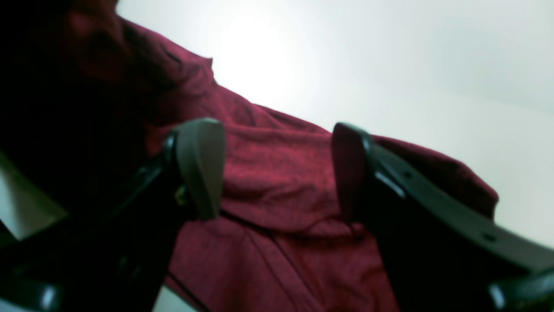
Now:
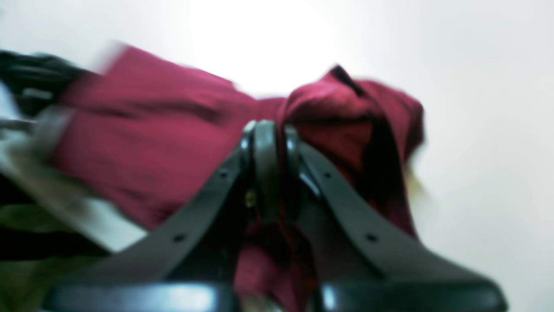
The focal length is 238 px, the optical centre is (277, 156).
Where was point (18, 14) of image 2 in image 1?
out of view
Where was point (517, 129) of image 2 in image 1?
[495, 164]
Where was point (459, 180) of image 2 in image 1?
hidden
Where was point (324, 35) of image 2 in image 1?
[318, 34]
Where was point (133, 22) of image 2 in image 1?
out of view
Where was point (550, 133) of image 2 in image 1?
[524, 173]
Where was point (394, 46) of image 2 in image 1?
[387, 60]
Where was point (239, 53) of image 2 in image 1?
[221, 35]
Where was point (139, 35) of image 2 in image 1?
out of view
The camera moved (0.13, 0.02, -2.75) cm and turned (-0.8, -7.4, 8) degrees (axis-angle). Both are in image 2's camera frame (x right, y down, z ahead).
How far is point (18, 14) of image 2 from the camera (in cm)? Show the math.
Match in image 1: out of view, so can't triangulate
Depth by eye ~ 28.9 cm
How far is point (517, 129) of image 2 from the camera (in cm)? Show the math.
Match in image 1: (495, 164)
Lens distortion: small
With the camera's turn undone = (495, 164) rotated by (0.8, 7.4, -8) degrees = (558, 124)
Parallax in x = 558 - 517 = 41 px
Pixels from centre = 558 - 277 = 281 px
Depth = (focal length * move right - pixels from centre * move ahead) / parallax = (238 * 0.13 - 281 * (-2.75)) / 41 = (30.94 - (-772.75)) / 41 = 803.69 / 41 = 19.6 cm
